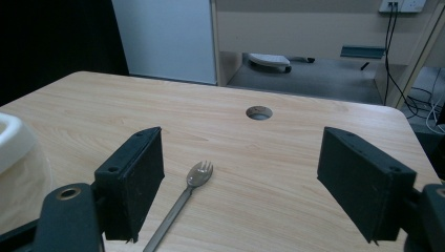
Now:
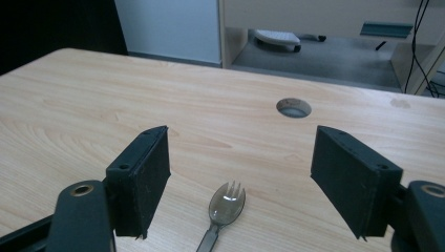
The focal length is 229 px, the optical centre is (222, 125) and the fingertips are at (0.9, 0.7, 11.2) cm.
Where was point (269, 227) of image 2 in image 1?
[227, 189]
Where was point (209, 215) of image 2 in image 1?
[186, 182]
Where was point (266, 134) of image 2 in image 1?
[235, 131]
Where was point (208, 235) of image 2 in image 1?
[184, 193]
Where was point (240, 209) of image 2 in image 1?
[208, 177]
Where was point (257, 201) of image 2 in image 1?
[222, 173]
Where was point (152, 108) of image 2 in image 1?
[150, 115]
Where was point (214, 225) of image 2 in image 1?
[189, 187]
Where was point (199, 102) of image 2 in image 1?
[187, 110]
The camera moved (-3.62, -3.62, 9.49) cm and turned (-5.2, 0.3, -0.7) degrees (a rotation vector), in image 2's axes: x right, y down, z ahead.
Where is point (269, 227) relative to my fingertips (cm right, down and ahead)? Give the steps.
In image 1: (227, 189)
Lens distortion: small
Without the rotation = (227, 189) rotated by (5.2, -0.3, 0.7) degrees = (225, 167)
Parallax in y = 167 - 227 = -60 px
Pixels from centre = 167 - 125 = 42 px
Depth = (focal length · move down - pixels from centre · move ahead) / parallax = (229 · (-3.62) - 42 · 9.49) / (-60) = (-828.98 - 398.58) / (-60) = -1227.56 / (-60) = 20.5 cm
Right of the camera = (x - centre x) · depth / focal length = (269 - 222) · 20.5 / 229 = 4.2 cm
Down from the camera = (y - centre y) · depth / focal length = (227 - 125) · 20.5 / 229 = 9.1 cm
From the fingertips = (right, down, depth) - fingertips = (4.2, 9.1, 20.5) - (0.9, 0.7, 11.2) = (3.3, 8.4, 9.3) cm
Is that point where the fingertips would close? no
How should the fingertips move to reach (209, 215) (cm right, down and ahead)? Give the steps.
In image 1: (186, 182)
Lens distortion: small
Without the rotation = (186, 182) rotated by (5.2, -0.3, 0.7) degrees = (185, 160)
Parallax in y = 160 - 215 = -55 px
Pixels from centre = 160 - 125 = 35 px
Depth = (focal length · move down - pixels from centre · move ahead) / parallax = (229 · (-3.62) - 35 · 9.49) / (-55) = (-828.98 - 332.15) / (-55) = -1161.13 / (-55) = 21.1 cm
Right of the camera = (x - centre x) · depth / focal length = (209 - 222) · 21.1 / 229 = -1.2 cm
Down from the camera = (y - centre y) · depth / focal length = (215 - 125) · 21.1 / 229 = 8.3 cm
From the fingertips = (right, down, depth) - fingertips = (-1.2, 8.3, 21.1) - (0.9, 0.7, 11.2) = (-2.1, 7.6, 9.9) cm
Is that point where the fingertips would close? no
